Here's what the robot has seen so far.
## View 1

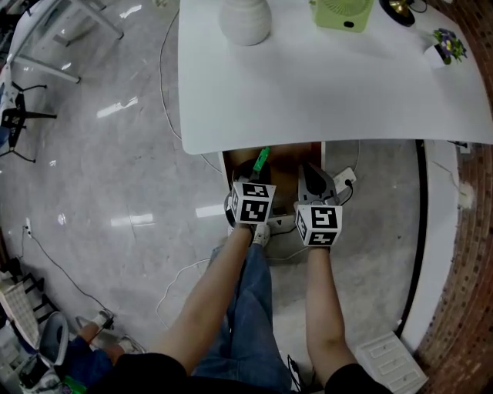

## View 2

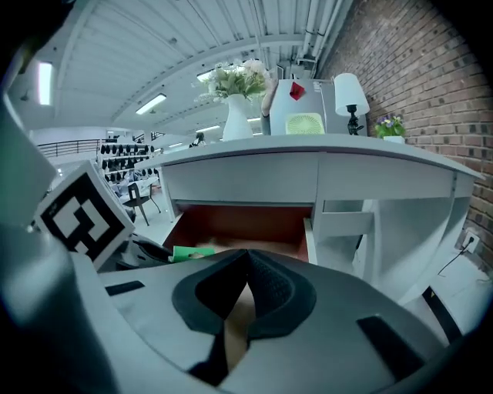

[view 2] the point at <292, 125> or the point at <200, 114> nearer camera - The point at <292, 125>.
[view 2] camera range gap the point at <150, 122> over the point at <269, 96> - 2775 mm.
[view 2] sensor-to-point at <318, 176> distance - 173 mm.
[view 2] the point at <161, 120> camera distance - 3791 mm.
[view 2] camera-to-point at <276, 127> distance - 986 mm.
